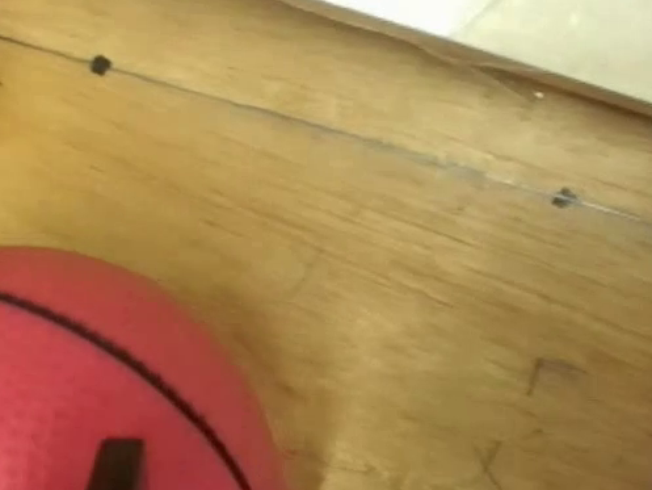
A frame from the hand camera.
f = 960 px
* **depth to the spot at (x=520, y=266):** 24.9 cm
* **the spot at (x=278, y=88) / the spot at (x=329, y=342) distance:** 6.8 cm
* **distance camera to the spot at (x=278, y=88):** 26.0 cm
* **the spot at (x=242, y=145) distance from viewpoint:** 26.1 cm
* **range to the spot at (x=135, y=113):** 26.6 cm
